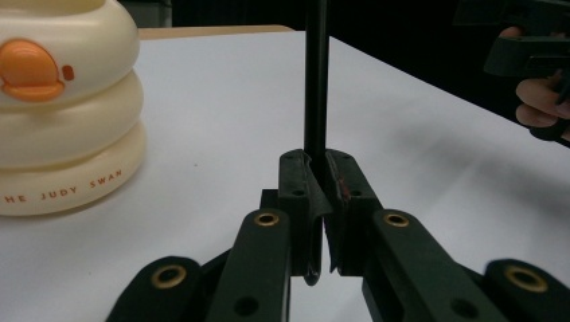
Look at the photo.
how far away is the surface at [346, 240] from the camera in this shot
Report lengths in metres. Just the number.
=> 0.077
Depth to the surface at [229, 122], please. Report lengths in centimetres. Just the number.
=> 26.8
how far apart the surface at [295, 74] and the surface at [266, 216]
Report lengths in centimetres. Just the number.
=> 35.4
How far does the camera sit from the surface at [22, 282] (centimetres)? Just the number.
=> 12.9
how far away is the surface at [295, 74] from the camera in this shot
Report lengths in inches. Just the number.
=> 15.7
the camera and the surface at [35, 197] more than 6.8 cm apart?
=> Yes.
